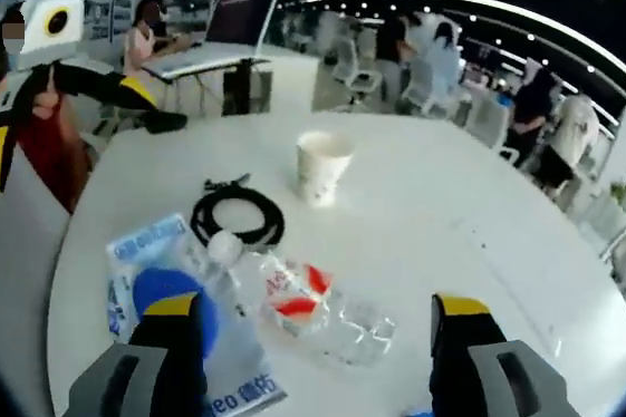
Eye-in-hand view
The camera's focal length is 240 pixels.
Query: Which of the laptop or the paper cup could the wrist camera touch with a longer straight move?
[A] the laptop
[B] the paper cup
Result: A
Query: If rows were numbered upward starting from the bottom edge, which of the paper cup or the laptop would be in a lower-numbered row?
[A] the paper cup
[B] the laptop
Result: A
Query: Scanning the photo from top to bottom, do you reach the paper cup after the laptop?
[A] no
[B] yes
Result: B
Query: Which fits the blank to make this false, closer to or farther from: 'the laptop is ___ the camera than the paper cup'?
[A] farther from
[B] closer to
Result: B
